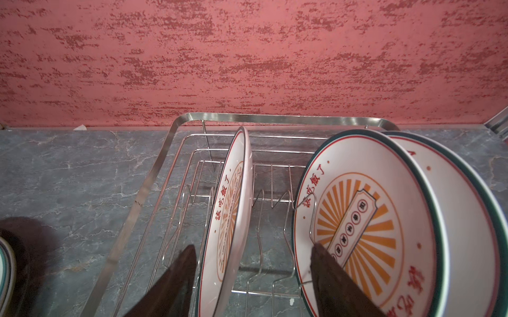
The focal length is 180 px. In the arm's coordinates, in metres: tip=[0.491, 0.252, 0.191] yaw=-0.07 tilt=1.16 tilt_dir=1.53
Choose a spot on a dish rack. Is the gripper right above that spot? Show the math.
Dish rack: pixel (267, 289)
Going straight down, the gripper lands at: (257, 288)
Offset right in the picture ≈ 0.012 m
Offset up in the picture ≈ -0.001 m
Picture right, in the arm's axes = (cos(yaw), sin(yaw)) = (cos(-0.07), sin(-0.07)) = (0.998, -0.070)
Picture up, in the arm's axes = (-sin(yaw), cos(yaw)) = (0.070, 0.998)
Move = offset right × picture right + offset up × picture up = 0.012 × (0.998, -0.070) + (-0.001) × (0.070, 0.998) = (0.012, -0.002) m
New position = tip + move = (0.491, 0.252) + (0.012, -0.002) = (0.503, 0.250) m
Length of the move = √(0.012² + (-0.002)²) = 0.012 m
Lined up (within 0.02 m)? 0.012 < 0.02, so yes
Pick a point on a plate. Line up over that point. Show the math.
Plate: pixel (376, 219)
Going straight down, the gripper lands at: (257, 288)
Offset right in the picture ≈ 0.100 m
Offset up in the picture ≈ 0.030 m
Picture right, in the arm's axes = (cos(yaw), sin(yaw)) = (cos(-0.07), sin(-0.07)) = (0.998, -0.070)
Picture up, in the arm's axes = (-sin(yaw), cos(yaw)) = (0.070, 0.998)
Move = offset right × picture right + offset up × picture up = 0.100 × (0.998, -0.070) + 0.030 × (0.070, 0.998) = (0.102, 0.023) m
New position = tip + move = (0.491, 0.252) + (0.102, 0.023) = (0.593, 0.275) m
Length of the move = √(0.102² + 0.023²) = 0.105 m
Lined up before moving (within 0.02 m)? 0.105 ≥ 0.02, so no
